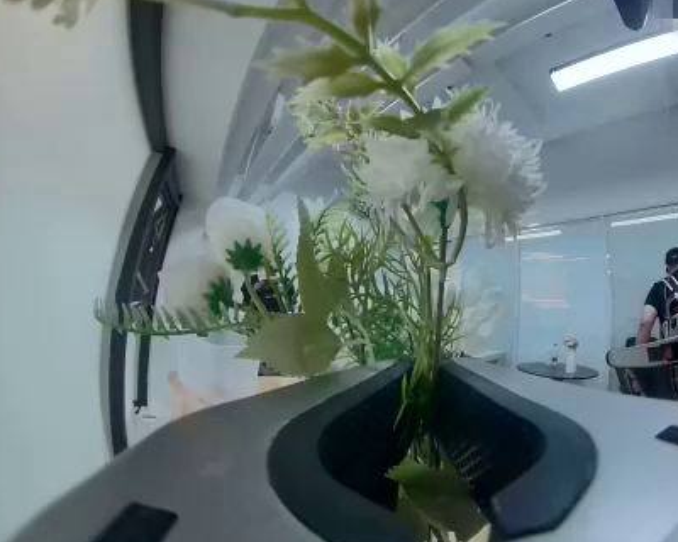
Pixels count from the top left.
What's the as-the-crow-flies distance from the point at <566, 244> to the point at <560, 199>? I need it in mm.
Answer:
582 mm.
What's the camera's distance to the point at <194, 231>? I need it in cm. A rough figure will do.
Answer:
206 cm.
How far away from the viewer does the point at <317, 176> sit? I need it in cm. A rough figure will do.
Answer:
359 cm.
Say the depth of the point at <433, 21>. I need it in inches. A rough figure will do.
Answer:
20 in.
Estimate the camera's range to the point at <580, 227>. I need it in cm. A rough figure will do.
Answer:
204 cm.
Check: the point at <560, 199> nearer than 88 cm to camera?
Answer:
No.
